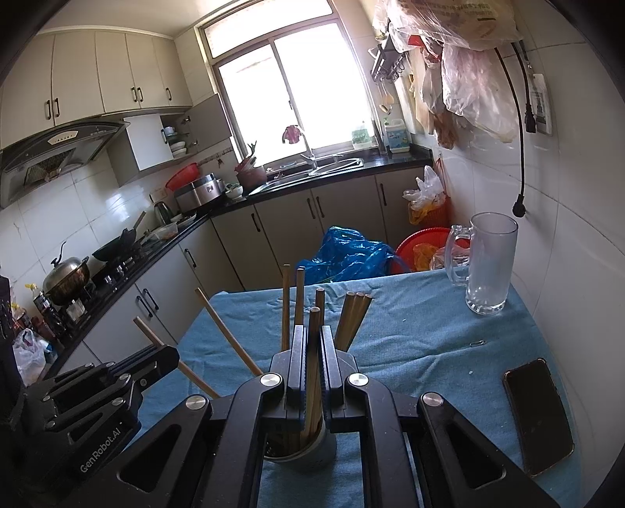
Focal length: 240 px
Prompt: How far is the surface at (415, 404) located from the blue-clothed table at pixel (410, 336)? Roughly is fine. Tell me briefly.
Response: Around 12 inches.

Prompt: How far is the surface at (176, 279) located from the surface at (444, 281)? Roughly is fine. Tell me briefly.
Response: Around 49 inches.

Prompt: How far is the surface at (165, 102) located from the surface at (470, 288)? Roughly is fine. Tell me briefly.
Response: Around 81 inches.

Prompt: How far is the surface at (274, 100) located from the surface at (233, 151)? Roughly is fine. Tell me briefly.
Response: Around 22 inches.

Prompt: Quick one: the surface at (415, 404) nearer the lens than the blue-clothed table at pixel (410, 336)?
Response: Yes.

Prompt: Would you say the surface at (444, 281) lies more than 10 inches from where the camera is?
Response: Yes.

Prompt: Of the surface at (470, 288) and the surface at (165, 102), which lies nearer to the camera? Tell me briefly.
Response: The surface at (470, 288) is in front.

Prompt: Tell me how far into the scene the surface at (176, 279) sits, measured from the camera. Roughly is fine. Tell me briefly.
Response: 47 inches from the camera.

